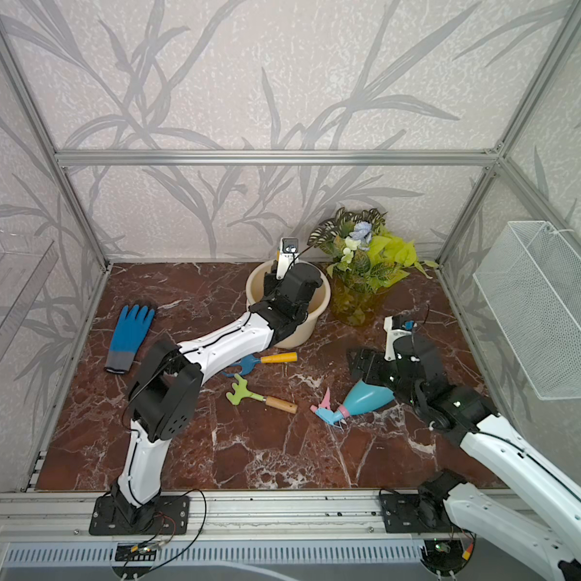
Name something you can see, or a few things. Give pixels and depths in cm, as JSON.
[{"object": "green rake wooden handle", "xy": [241, 390], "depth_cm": 92.9}, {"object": "green potted plant glass vase", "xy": [367, 259], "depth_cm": 93.8}, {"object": "blue gardening glove", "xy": [130, 328], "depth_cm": 104.5}]
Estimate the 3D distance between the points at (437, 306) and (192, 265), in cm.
81.0
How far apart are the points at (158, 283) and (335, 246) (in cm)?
59.1
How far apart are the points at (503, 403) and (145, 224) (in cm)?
116.9
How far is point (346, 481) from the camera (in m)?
0.796
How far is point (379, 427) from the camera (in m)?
0.873
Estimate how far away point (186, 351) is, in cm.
52.8
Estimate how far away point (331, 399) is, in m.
0.909
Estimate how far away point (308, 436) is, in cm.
86.0
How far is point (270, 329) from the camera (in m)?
0.635
